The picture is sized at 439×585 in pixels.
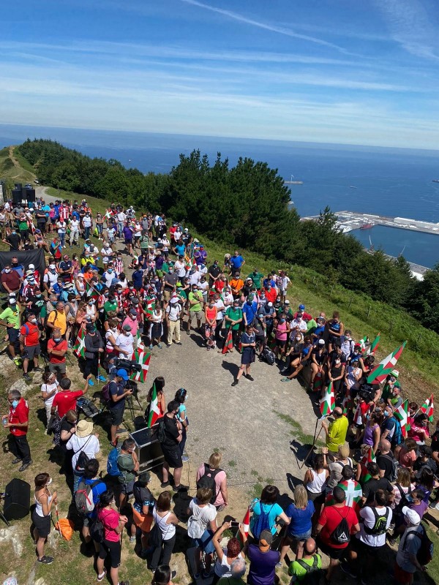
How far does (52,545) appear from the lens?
6.18 meters

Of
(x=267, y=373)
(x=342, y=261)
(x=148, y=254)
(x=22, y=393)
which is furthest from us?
(x=342, y=261)

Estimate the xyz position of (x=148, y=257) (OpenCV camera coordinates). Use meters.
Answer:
(-3.02, -1.47, 16.02)

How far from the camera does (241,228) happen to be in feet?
124

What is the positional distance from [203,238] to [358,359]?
2491 cm

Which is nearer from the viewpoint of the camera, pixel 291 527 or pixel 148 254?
pixel 291 527

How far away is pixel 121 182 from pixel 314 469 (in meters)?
58.3

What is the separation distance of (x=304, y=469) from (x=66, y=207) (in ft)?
64.0

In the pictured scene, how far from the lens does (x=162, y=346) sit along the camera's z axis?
12.7 m

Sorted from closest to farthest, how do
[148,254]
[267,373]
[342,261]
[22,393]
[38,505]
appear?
1. [38,505]
2. [22,393]
3. [267,373]
4. [148,254]
5. [342,261]

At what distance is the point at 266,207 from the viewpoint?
3822 centimetres

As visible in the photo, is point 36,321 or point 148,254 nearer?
point 36,321

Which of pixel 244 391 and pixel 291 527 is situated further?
pixel 244 391

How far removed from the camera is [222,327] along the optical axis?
14531 mm

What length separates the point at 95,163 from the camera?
6181cm

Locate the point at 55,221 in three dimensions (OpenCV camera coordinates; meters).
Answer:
(-9.65, -4.19, 22.23)

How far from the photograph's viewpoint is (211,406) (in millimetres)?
10047

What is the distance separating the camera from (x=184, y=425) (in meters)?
7.31

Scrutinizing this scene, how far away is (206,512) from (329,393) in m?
5.16

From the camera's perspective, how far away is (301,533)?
5.71 metres

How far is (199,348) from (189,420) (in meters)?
3.73

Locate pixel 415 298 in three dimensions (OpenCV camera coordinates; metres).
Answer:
(21.47, 0.68, 41.34)

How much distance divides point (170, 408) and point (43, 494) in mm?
2298
